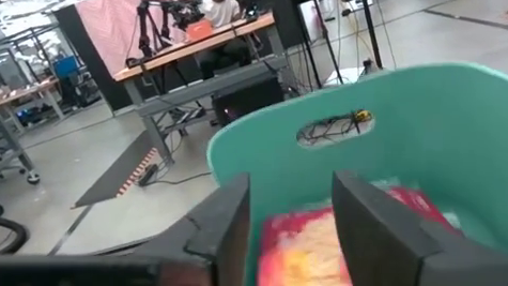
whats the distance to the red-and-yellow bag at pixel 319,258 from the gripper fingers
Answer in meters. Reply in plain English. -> The straight-line distance between the gripper tips and the red-and-yellow bag at pixel 319,258 is 0.114 m.
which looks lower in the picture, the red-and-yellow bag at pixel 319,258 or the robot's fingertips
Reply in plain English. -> In the picture, the red-and-yellow bag at pixel 319,258 appears lower than the robot's fingertips.
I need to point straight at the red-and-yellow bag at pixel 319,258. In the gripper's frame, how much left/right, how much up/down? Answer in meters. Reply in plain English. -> In the gripper frame, pointing the fingers straight at the red-and-yellow bag at pixel 319,258 calls for a shift of 0.027 m to the right and 0.089 m down.
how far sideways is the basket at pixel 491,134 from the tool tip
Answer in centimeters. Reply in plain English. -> The left/right displacement of the basket at pixel 491,134 relative to the tool tip is 11.9 cm to the right.
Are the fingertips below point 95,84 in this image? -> Yes.
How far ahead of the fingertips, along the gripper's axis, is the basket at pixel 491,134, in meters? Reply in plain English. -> The gripper's remaining advance to be level with the basket at pixel 491,134 is 0.081 m.
